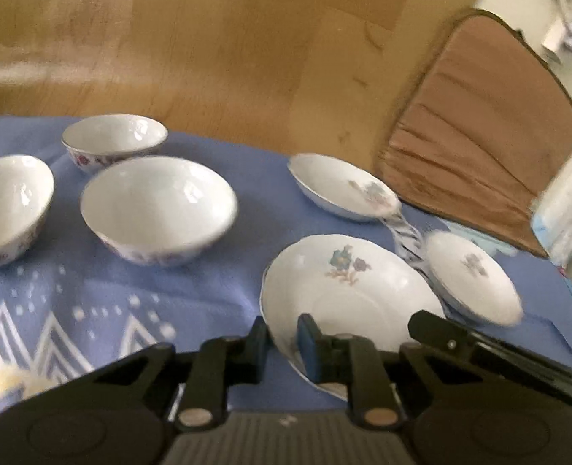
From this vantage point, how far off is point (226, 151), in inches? 12.5 inches.
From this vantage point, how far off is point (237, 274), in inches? 7.7 inches.
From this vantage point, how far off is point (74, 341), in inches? 4.9 inches.
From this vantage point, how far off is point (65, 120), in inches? 11.1 inches.
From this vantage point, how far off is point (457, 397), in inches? 2.3 inches.
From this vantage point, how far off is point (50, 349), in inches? 4.5 inches.
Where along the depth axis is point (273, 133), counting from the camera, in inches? 15.4 inches.
